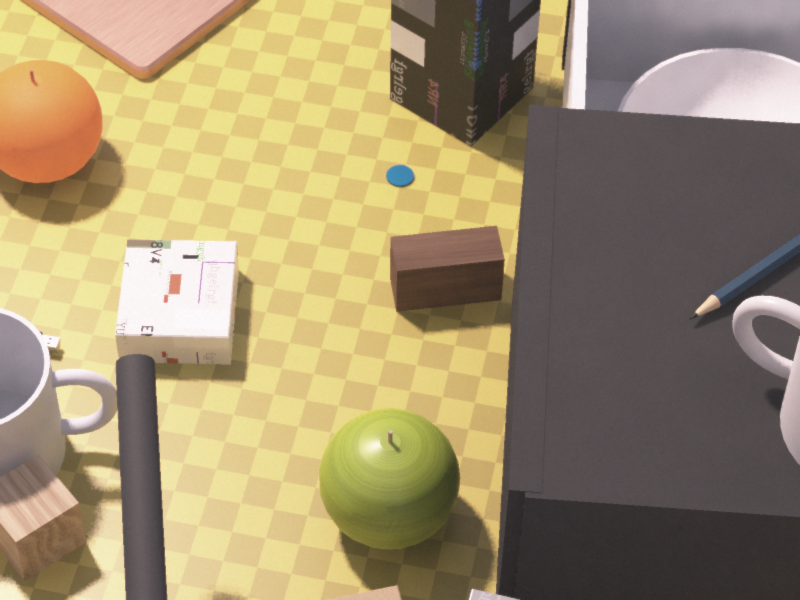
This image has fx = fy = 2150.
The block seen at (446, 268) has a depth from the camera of 1.37 m.
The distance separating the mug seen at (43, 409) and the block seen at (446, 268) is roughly 0.28 m.
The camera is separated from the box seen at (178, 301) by 1.36 m.
